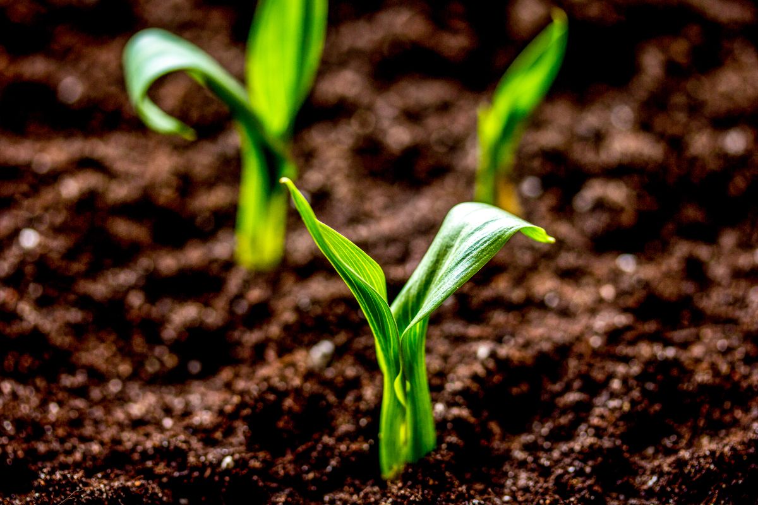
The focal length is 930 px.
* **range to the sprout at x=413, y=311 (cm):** 18.6
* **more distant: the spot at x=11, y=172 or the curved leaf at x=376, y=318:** spot at x=11, y=172
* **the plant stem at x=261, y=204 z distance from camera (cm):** 25.0
